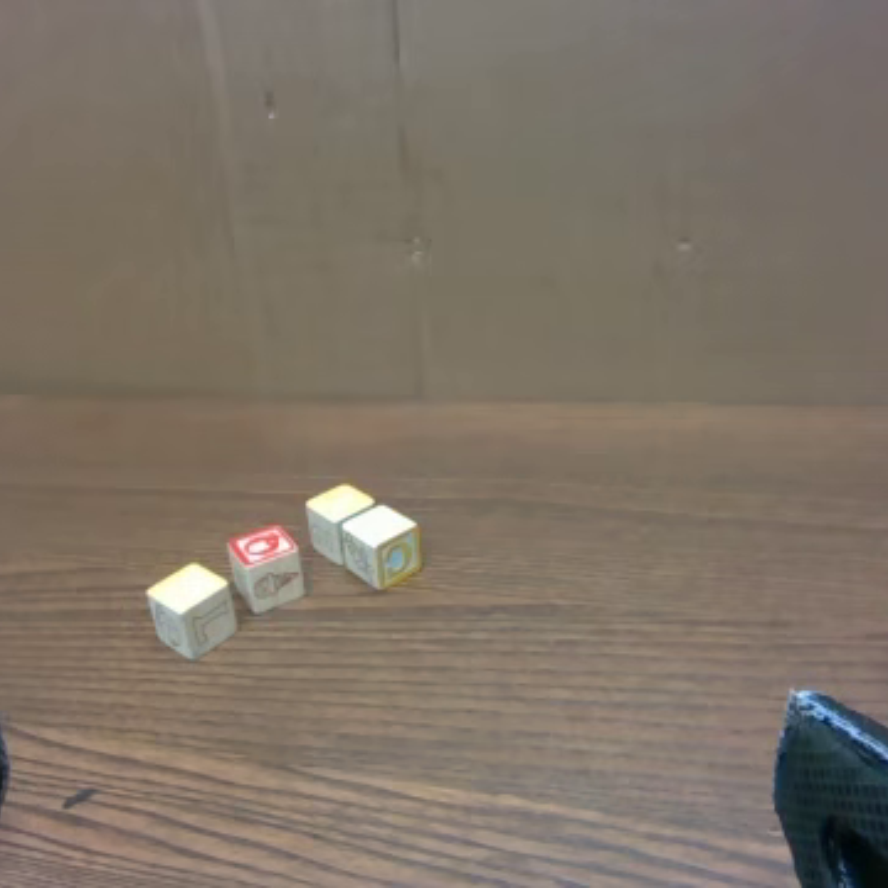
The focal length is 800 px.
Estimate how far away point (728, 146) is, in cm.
51.6
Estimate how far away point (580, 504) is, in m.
0.479
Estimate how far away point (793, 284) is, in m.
0.540
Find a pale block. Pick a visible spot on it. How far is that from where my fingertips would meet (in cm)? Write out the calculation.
Where the fingertips would meet: pixel (383, 735), depth ≈ 9.5 cm
Pale block: pixel (191, 600), depth ≈ 38.1 cm
Ahead = object depth − fingertip depth = 38.1 − 9.5 = 28.6 cm
Right of the fingertips ≈ -9.2 cm
Down from the fingertips ≈ 4.1 cm
Distance = √(ahead² + right² + down²) = √(28.6² + (-9.2)² + 4.1²) = 30.3 cm
